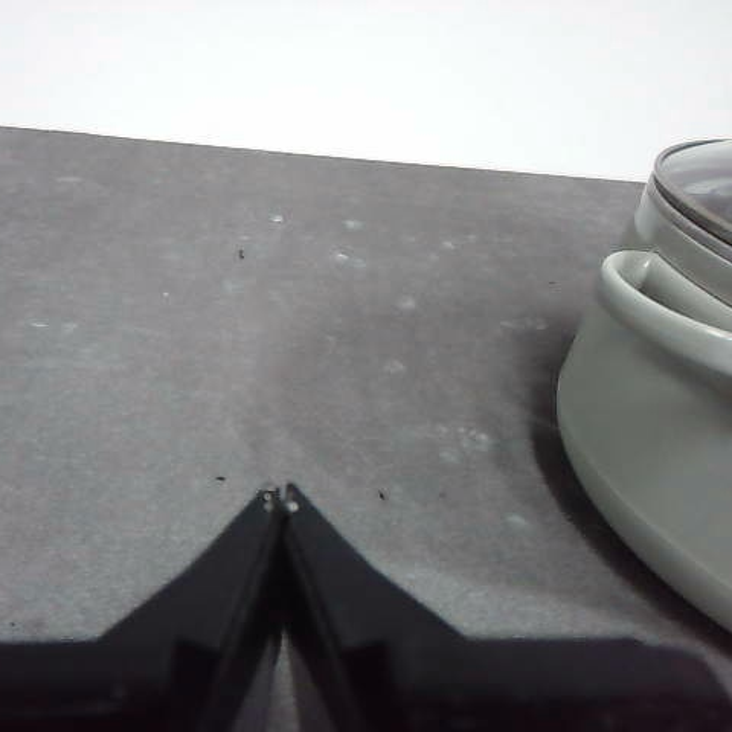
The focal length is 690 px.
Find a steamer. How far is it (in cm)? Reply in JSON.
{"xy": [665, 441], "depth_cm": 24.7}
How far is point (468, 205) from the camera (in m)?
0.662
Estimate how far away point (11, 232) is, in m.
0.507
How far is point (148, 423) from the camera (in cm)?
34.0
